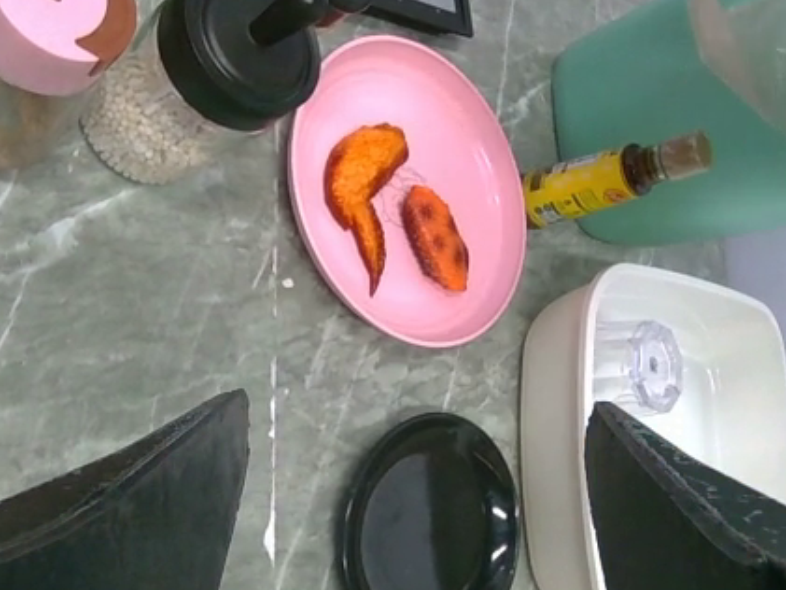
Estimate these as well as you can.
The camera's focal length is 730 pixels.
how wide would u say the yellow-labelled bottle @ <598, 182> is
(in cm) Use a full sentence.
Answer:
To fit around the yellow-labelled bottle @ <598, 182>, the fingers should spread 3.7 centimeters.
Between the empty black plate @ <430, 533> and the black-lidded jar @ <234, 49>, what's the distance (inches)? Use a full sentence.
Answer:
The estimated distance from the black-lidded jar @ <234, 49> to the empty black plate @ <430, 533> is 12.0 inches.
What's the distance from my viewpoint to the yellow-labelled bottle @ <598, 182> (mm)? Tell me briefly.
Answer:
The depth of the yellow-labelled bottle @ <598, 182> is 510 millimeters.
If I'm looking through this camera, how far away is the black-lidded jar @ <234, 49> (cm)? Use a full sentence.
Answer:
From the lens, the black-lidded jar @ <234, 49> is about 28.1 centimeters away.
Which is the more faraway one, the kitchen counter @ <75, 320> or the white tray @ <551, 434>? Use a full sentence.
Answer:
Of the pair the kitchen counter @ <75, 320> and the white tray @ <551, 434>, the one farther out is the white tray.
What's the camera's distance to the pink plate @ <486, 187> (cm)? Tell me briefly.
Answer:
The pink plate @ <486, 187> sits 52.5 centimeters from the camera.
